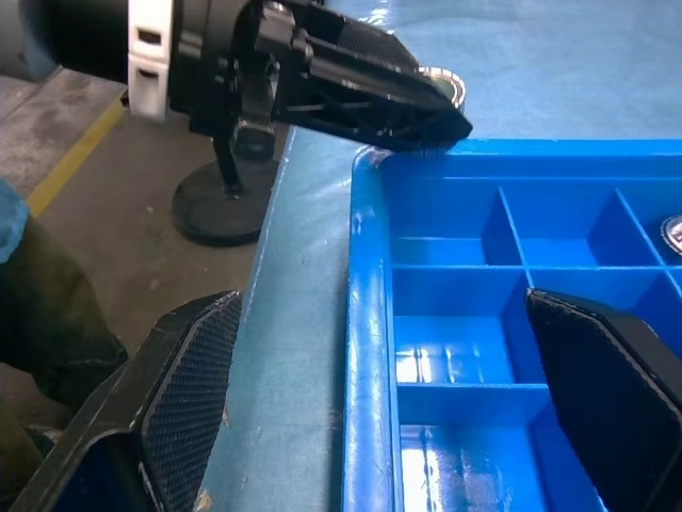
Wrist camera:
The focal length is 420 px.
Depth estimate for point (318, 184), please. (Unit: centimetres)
28

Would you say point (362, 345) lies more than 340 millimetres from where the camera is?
No.

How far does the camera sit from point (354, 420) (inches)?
5

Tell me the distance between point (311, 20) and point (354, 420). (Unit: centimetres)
15

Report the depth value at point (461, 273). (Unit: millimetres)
178

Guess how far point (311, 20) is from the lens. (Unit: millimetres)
162

